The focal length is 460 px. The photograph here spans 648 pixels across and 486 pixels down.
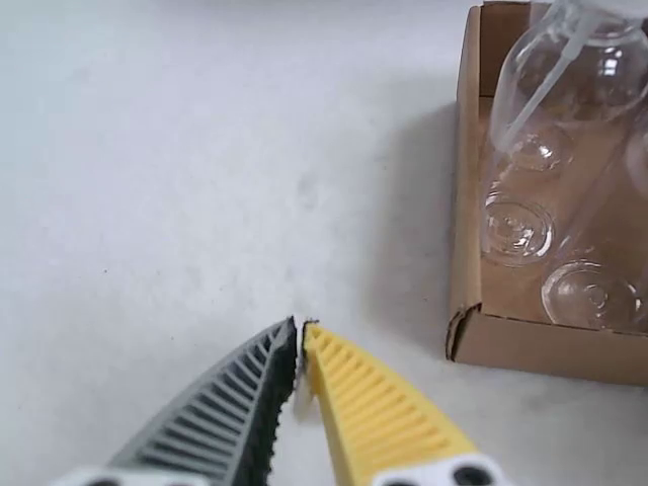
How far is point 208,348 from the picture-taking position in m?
0.20

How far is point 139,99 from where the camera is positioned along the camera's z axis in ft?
0.94

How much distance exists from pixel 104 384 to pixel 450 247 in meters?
0.16

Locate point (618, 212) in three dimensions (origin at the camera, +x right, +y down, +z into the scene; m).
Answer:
(0.125, -0.014, 0.196)

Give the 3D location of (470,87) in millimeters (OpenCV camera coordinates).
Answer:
(58, -63, 183)

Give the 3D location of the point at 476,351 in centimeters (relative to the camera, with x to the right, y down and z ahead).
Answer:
(5.5, 3.9, 16.7)

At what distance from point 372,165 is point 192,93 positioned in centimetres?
12.7

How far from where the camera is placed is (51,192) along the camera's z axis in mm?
257

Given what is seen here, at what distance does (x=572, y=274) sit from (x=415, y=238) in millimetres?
65

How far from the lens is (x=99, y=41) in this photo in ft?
1.06

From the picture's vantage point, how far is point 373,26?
28.9 centimetres

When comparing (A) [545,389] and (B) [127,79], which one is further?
(B) [127,79]

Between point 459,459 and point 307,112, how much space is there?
0.704ft

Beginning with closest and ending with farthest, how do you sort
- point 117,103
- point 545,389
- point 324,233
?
point 545,389 → point 324,233 → point 117,103

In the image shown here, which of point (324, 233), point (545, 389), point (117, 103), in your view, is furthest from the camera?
point (117, 103)

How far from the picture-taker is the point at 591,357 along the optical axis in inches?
6.02

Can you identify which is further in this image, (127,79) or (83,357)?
(127,79)

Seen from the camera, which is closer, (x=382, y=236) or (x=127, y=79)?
(x=382, y=236)

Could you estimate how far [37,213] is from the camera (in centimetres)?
25.0

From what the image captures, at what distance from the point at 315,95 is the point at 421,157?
0.253ft

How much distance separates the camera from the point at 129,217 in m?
0.24

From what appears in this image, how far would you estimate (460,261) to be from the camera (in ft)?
0.54
